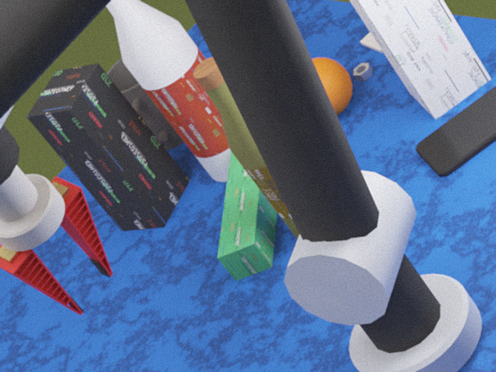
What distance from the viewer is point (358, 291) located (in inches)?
56.93

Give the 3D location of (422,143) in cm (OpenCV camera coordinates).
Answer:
(18.4, -4.4, 177.1)

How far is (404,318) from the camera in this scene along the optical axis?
1495mm

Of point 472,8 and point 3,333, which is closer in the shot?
point 3,333

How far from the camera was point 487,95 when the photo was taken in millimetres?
1770

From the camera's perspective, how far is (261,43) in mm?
1294

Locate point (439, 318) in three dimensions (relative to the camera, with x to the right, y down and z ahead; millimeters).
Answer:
(173, 119, 1521)

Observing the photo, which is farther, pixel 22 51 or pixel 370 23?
pixel 370 23

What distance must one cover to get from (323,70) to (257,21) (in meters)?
0.597

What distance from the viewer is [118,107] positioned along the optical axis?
1895 mm

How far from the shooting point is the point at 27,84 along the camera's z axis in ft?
4.526

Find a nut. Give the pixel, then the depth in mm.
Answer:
[363, 72], 1926 mm

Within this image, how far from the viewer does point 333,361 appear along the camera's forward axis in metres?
1.614

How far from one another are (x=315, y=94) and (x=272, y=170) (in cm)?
8.4

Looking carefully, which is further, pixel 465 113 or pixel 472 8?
pixel 472 8

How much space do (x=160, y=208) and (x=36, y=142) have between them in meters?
1.864

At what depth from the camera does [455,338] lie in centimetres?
149.8

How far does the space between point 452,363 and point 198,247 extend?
0.449 metres
